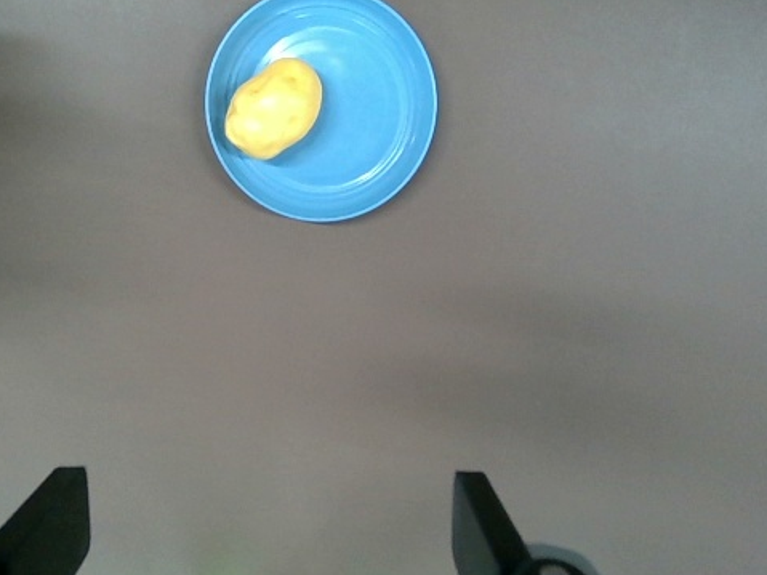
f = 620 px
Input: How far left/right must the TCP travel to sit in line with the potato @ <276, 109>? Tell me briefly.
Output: Probably 2.0cm to the left.
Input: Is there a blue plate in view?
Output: Yep.
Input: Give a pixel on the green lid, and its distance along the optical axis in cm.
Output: I don't see the green lid anywhere in the frame.
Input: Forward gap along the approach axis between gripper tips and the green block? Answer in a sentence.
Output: I can't find the green block in this picture.
